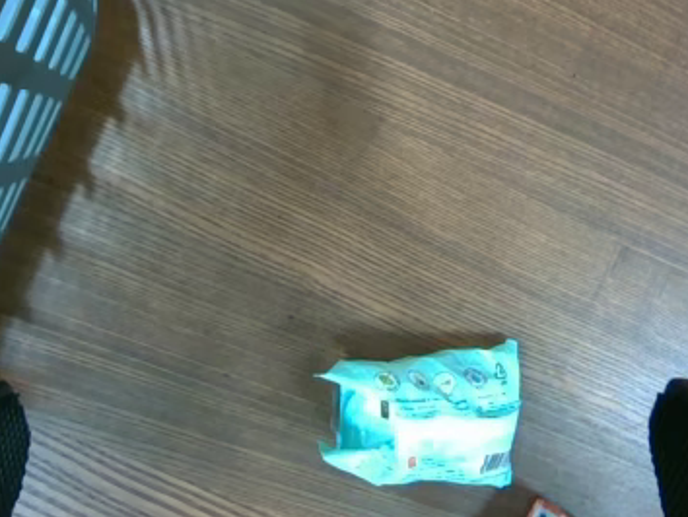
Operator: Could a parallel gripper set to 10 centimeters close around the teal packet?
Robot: yes
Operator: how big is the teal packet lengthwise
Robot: around 9.7 centimeters
